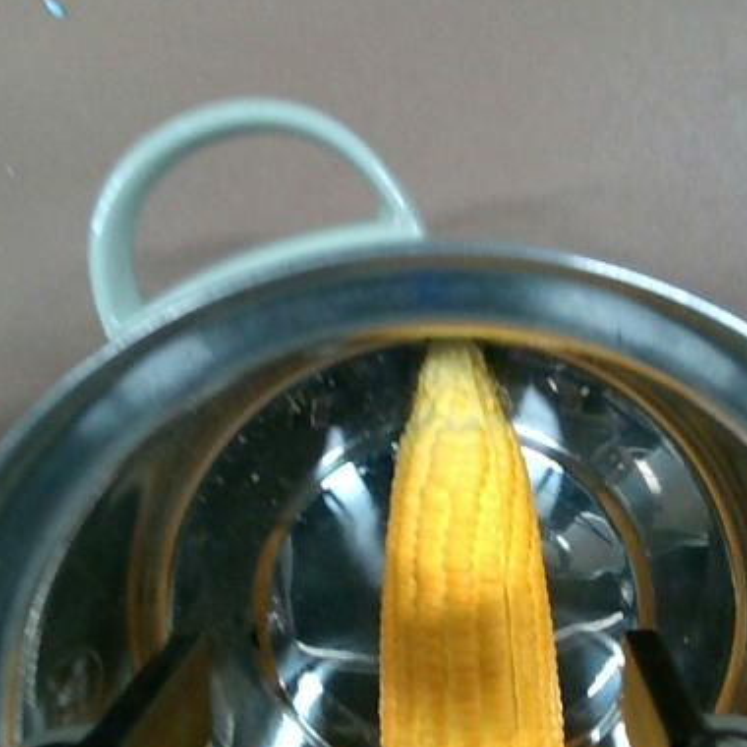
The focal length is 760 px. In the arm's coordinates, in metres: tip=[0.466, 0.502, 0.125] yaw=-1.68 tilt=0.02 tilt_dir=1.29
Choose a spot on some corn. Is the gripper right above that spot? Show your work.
Corn: at (468, 584)
Going straight down, the gripper lands at: (423, 621)
Gap right in the picture ≈ 0.011 m
Gap up in the picture ≈ 0.008 m
Picture right, in the arm's axes = (cos(yaw), sin(yaw)) = (cos(-1.68), sin(-1.68)) = (-0.109, -0.994)
Picture up, in the arm's axes = (-sin(yaw), cos(yaw)) = (0.994, -0.109)
Move = gap right · picture right + gap up · picture up = 0.011 · (-0.109, -0.994) + 0.008 · (0.994, -0.109) = (0.007, -0.012) m
New position = tip + move = (0.466, 0.502) + (0.007, -0.012) = (0.473, 0.490) m
Length of the move = √(0.007² + (-0.012)²) = 0.014 m
Lined up (within 0.02 m)? 0.014 < 0.02, so yes
